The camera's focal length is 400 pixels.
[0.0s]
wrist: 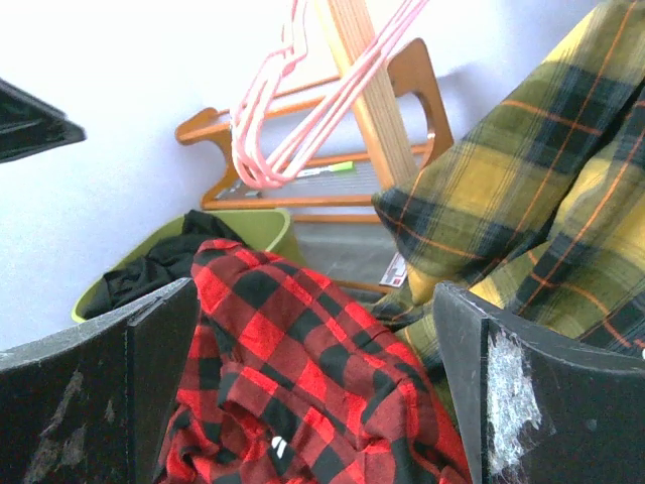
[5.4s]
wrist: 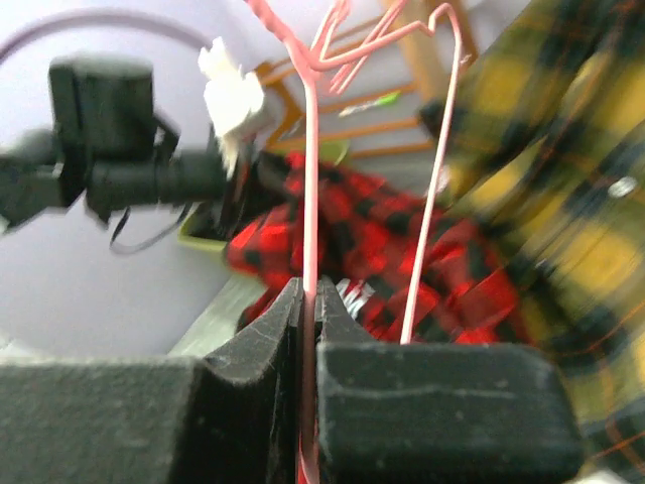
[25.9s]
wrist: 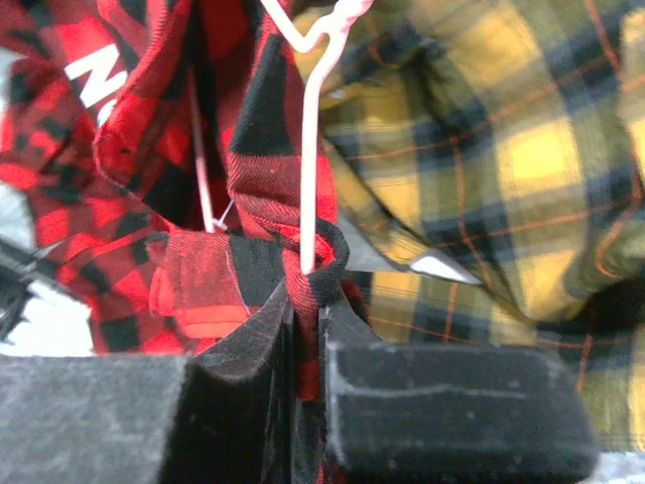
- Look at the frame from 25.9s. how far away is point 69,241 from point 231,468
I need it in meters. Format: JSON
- {"estimate_m": 0.499}
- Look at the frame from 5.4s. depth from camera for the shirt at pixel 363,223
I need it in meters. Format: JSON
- {"estimate_m": 0.519}
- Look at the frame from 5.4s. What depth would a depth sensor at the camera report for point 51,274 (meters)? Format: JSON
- {"estimate_m": 0.724}
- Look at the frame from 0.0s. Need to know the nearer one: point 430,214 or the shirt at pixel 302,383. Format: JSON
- {"estimate": "point 430,214"}
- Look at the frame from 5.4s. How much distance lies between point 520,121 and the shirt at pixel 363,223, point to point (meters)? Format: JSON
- {"estimate_m": 0.219}
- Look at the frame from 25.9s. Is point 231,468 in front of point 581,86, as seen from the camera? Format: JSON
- {"estimate": true}
